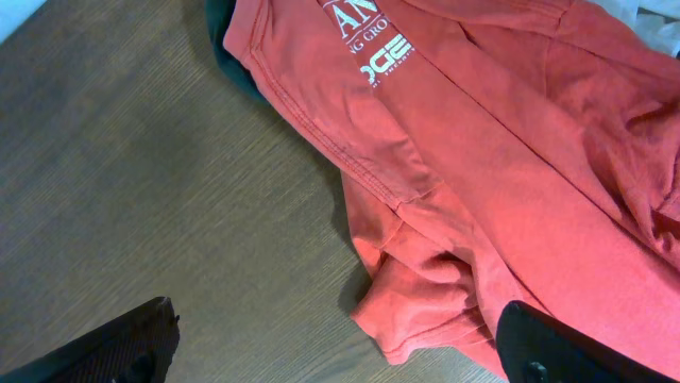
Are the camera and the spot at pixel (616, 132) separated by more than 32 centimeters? No.
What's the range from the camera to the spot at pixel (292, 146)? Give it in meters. 0.300 meters.
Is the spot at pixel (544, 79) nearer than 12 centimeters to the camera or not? No.
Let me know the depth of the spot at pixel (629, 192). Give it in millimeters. 233 millimeters.
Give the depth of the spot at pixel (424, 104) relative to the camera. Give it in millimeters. 249 millimeters.
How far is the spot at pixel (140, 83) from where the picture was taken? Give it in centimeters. 30.8 centimeters.
